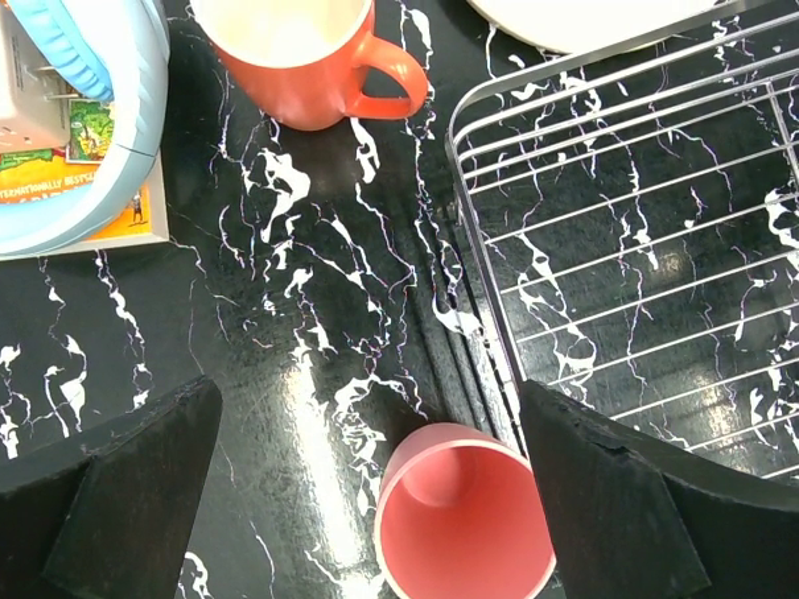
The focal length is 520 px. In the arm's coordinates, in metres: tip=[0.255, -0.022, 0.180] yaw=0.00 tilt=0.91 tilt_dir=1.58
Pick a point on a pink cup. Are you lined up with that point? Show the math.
Pink cup: at (465, 553)
Going straight down, the gripper lands at: (374, 364)
Error right in the image: about 0.047 m
Error up in the image: about -0.091 m
Image right, in the arm's axes = (cos(yaw), sin(yaw)) = (cos(0.00), sin(0.00)) = (1.000, 0.000)
Image up, in the arm's axes = (-sin(yaw), cos(yaw)) = (0.000, 1.000)
Move = error right * image right + error up * image up = 0.047 * (1.000, 0.000) + (-0.091) * (0.000, 1.000) = (0.047, -0.091) m
Target = tip + move = (0.255, -0.022) + (0.047, -0.091) = (0.302, -0.113) m
Distance to move = sqrt(0.047^2 + (-0.091)^2) = 0.102 m
Lined up (within 0.02 m)? 0.102 >= 0.02, so no
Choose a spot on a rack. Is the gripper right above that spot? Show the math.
Rack: at (627, 191)
Going straight down, the gripper lands at: (374, 364)
Error right in the image: about 0.157 m
Error up in the image: about 0.111 m
Image right, in the arm's axes = (cos(yaw), sin(yaw)) = (cos(0.00), sin(0.00)) = (1.000, 0.000)
Image up, in the arm's axes = (-sin(yaw), cos(yaw)) = (0.000, 1.000)
Move = error right * image right + error up * image up = 0.157 * (1.000, 0.000) + 0.111 * (0.000, 1.000) = (0.157, 0.111) m
Target = tip + move = (0.255, -0.022) + (0.157, 0.111) = (0.412, 0.089) m
Distance to move = sqrt(0.157^2 + 0.111^2) = 0.192 m
Lined up (within 0.02 m)? 0.192 >= 0.02, so no
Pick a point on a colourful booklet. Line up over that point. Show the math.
Colourful booklet: at (20, 177)
Going straight down, the gripper lands at: (374, 364)
Error right in the image: about -0.209 m
Error up in the image: about 0.107 m
Image right, in the arm's axes = (cos(yaw), sin(yaw)) = (cos(0.00), sin(0.00)) = (1.000, 0.000)
Image up, in the arm's axes = (-sin(yaw), cos(yaw)) = (0.000, 1.000)
Move = error right * image right + error up * image up = -0.209 * (1.000, 0.000) + 0.107 * (0.000, 1.000) = (-0.209, 0.107) m
Target = tip + move = (0.255, -0.022) + (-0.209, 0.107) = (0.046, 0.085) m
Distance to move = sqrt((-0.209)^2 + 0.107^2) = 0.235 m
Already lined up (within 0.02 m)? 0.235 >= 0.02, so no
